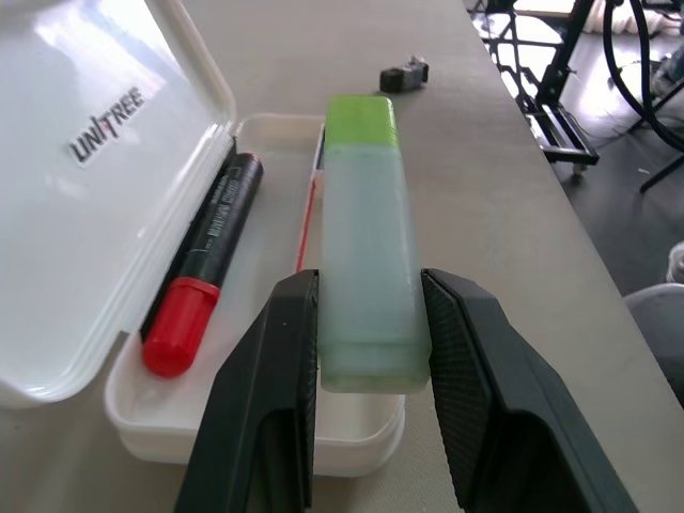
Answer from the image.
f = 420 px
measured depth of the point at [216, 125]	228 mm
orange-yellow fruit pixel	orange-yellow fruit not visible
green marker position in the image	[366, 241]
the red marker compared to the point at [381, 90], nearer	the red marker
